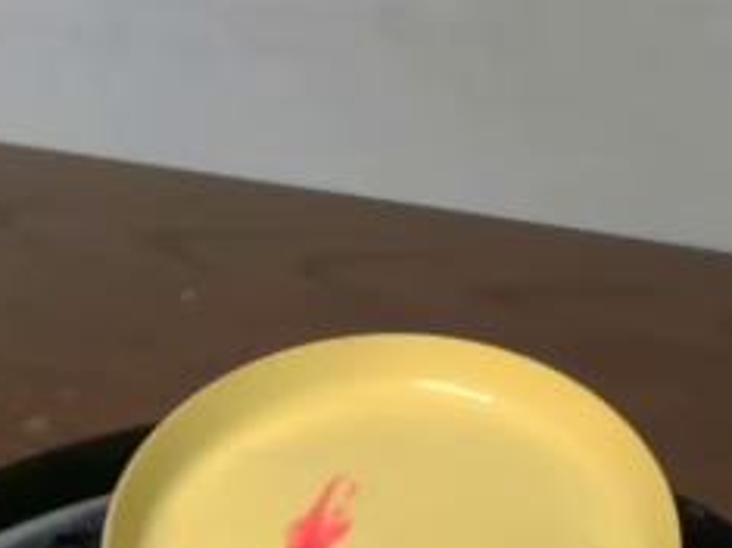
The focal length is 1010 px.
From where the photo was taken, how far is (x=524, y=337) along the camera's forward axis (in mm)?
500

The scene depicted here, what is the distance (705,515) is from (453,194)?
0.331 metres

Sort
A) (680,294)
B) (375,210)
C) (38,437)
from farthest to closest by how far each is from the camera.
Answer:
(375,210) → (680,294) → (38,437)

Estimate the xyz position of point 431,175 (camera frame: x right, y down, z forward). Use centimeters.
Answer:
(4.2, -6.1, 64.1)

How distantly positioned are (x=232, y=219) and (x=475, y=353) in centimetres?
27.1

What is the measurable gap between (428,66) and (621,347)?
21.8 cm

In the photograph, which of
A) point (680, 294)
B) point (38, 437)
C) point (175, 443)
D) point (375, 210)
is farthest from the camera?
point (375, 210)

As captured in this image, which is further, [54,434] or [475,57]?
[475,57]

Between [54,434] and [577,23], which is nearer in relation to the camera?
[54,434]

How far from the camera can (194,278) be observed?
1.806 ft

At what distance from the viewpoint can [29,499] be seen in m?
0.363

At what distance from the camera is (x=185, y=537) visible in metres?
0.338

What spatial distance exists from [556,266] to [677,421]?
160 mm

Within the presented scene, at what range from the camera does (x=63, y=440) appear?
0.416 metres

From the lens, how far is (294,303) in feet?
1.729

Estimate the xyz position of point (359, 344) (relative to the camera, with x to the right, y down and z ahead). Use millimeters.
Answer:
(-2, 28, 396)

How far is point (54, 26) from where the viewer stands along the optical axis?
0.687 m

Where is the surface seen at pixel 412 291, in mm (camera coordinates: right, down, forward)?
(26, 10, 544)

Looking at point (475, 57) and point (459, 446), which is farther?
point (475, 57)

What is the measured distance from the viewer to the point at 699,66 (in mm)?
564

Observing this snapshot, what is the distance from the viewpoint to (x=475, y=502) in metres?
0.351

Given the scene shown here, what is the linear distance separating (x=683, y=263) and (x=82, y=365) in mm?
337

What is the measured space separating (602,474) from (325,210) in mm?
328
